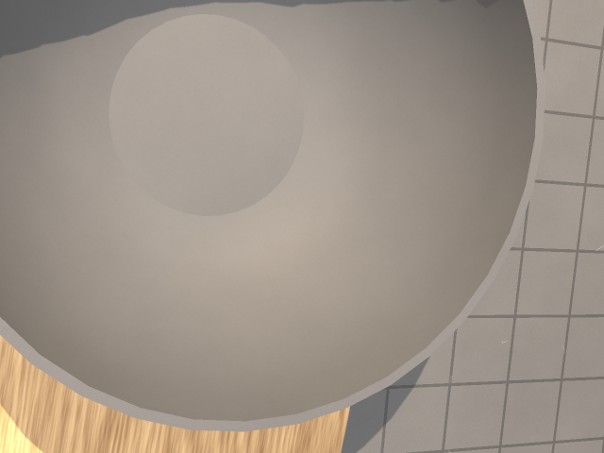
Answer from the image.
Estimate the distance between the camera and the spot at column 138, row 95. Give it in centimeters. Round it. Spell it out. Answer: Twenty-three centimetres.
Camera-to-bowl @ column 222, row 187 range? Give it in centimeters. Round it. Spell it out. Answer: Twenty-five centimetres.
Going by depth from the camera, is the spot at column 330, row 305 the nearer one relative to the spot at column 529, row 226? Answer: Yes.
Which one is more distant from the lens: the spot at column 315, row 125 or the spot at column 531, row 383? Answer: The spot at column 531, row 383.
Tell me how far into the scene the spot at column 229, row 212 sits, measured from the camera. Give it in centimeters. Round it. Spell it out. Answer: Twenty-five centimetres.
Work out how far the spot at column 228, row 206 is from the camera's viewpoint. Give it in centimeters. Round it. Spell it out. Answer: Twenty-five centimetres.
